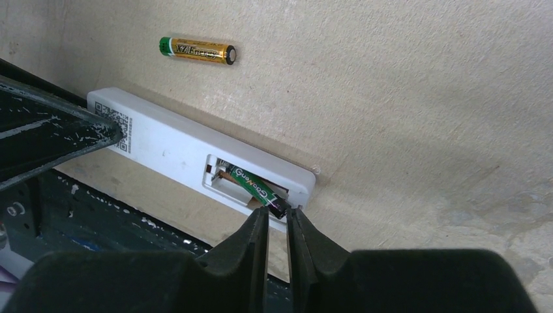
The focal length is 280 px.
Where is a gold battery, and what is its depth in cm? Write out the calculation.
Pixel: (197, 50)
Endpoints: (159, 44), (236, 56)
Apparent size = sqrt((236 - 159)^2 + (56 - 44)^2) = 78 px
Physical size: about 4.4 cm
Depth = focal length * physical size / apparent size = 280 * 4.4 / 78 = 15.8 cm
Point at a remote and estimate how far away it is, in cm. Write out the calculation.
Pixel: (176, 147)
Endpoints: (182, 184), (207, 127)
Apparent size = sqrt((207 - 182)^2 + (184 - 127)^2) = 62 px
Physical size: about 3.8 cm
Depth = focal length * physical size / apparent size = 280 * 3.8 / 62 = 17.2 cm
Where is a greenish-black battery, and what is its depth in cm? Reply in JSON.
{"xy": [254, 186], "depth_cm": 15.8}
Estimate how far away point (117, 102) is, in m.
0.167
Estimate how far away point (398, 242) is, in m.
0.171
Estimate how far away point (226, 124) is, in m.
0.174
